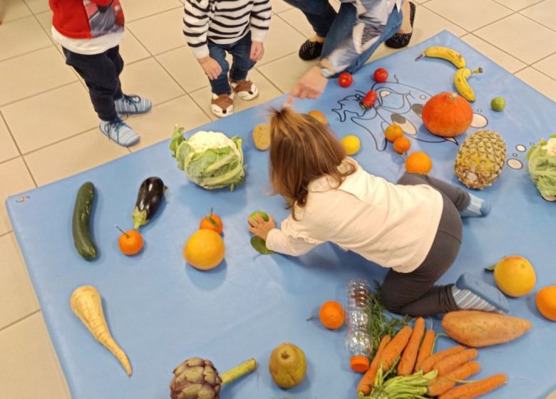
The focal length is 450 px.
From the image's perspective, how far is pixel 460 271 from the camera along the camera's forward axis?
136 cm

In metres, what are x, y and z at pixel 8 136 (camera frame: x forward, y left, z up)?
(1.90, 1.13, 0.27)

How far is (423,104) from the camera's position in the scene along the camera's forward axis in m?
1.88

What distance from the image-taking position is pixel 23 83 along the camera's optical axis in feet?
7.03

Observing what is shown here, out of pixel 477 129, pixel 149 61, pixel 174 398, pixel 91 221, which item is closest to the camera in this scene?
pixel 174 398

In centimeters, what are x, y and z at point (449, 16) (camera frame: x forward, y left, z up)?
(257, -98, 104)

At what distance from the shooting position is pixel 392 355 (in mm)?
1124

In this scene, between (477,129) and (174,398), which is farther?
(477,129)

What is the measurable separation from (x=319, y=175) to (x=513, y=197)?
0.85 meters

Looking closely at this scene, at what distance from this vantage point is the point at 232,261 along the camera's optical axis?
1386 millimetres

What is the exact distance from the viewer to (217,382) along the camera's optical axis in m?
1.06

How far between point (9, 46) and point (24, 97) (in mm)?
482

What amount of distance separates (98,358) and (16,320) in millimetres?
380

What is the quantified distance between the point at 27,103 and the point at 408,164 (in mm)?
1689

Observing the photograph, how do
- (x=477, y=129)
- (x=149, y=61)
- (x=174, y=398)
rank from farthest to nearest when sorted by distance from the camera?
(x=149, y=61), (x=477, y=129), (x=174, y=398)

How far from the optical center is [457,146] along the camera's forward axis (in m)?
1.70

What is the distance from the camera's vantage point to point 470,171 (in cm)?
152

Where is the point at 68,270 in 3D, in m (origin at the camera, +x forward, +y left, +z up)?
(1.35, 0.63, -0.21)

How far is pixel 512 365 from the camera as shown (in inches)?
46.3

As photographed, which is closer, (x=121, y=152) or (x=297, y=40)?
(x=121, y=152)

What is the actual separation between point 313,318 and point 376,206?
1.29ft

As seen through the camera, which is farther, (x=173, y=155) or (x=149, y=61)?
(x=149, y=61)

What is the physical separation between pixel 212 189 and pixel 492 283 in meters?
0.93
